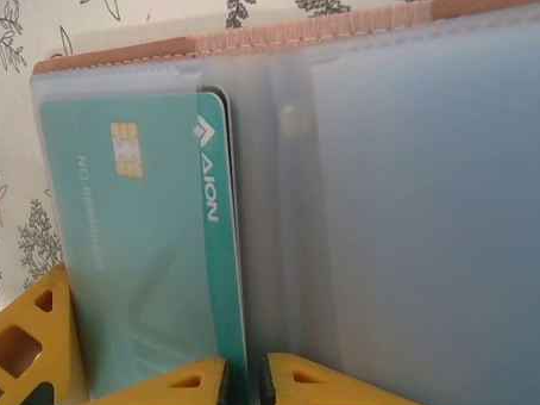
How far away does the teal card at column 149, row 232 sit from the point where this was shot in centimeters? No need to be exact. about 10 cm
In this picture, how far from the camera is the spot at column 181, row 336 in centimeters? No need to be exact. about 10 cm
The spot at column 139, row 237 vs the spot at column 532, row 386, which is nearer the lens? the spot at column 532, row 386
I need the actual distance from the teal card at column 149, row 232 to the holder at column 338, row 29, not the on-screen one. Use centimeters. No need to be exact. about 5 cm
